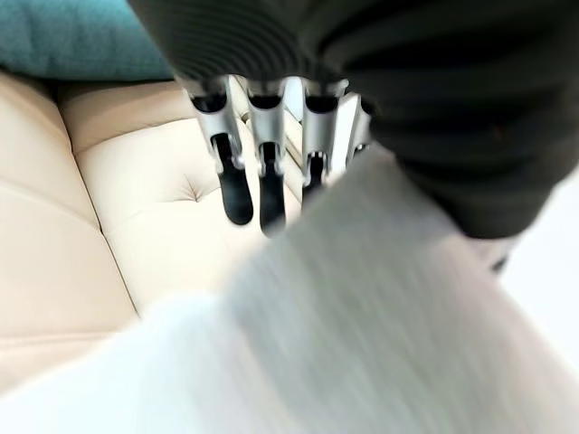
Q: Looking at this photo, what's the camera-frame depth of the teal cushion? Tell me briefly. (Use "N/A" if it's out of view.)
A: Around 469 millimeters.
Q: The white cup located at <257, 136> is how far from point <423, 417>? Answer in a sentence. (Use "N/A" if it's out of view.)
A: N/A
